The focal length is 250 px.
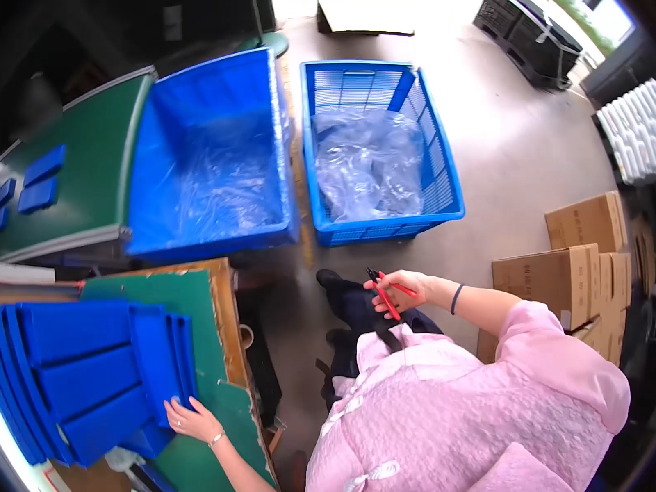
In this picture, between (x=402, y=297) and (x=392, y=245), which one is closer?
(x=402, y=297)

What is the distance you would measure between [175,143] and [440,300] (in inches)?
43.16

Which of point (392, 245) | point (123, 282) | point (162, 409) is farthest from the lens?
point (392, 245)

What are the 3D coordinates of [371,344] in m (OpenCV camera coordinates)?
(0.083, 0.184, 0.441)

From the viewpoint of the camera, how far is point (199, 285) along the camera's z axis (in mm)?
512

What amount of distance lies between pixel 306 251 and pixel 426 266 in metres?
0.650

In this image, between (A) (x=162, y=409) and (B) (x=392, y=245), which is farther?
(B) (x=392, y=245)

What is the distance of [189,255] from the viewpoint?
2.839 feet

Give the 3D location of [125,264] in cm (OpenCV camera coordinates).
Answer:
(-115.7, 10.0, 109.0)

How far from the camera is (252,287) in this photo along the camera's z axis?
3.889ft

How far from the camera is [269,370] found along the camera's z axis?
1132 millimetres

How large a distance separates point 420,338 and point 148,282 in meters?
0.612

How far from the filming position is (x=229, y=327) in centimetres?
50.9

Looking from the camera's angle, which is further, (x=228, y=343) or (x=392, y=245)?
(x=392, y=245)

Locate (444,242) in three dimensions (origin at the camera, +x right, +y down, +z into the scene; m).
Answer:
(0.645, -0.020, 1.293)

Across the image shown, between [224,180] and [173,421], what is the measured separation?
90.5cm

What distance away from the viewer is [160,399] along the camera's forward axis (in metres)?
0.391

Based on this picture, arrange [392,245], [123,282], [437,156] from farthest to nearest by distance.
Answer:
1. [392,245]
2. [437,156]
3. [123,282]

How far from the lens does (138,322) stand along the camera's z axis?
0.405m

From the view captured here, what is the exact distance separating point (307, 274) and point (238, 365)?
0.798 meters

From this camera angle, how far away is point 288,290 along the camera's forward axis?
1.243 m

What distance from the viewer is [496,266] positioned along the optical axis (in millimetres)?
1212

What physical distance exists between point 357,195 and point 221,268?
737mm
